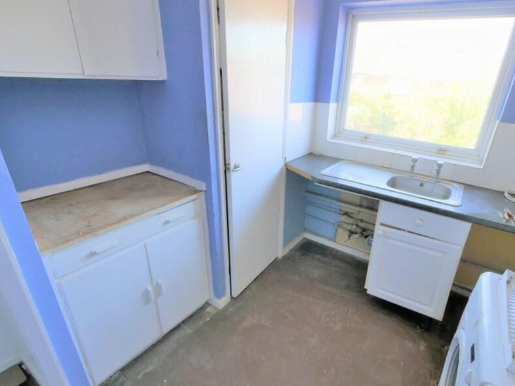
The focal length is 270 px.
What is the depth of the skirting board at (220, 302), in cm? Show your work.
Opposite edges: (208, 302), (230, 300)
Real size: about 16.1 cm
Size in pixels = sqrt((230 - 208)^2 + (302 - 300)^2) = 22 px
Depth = focal length * real size / size in pixels = 270 * 16.1 / 22 = 197.6 cm
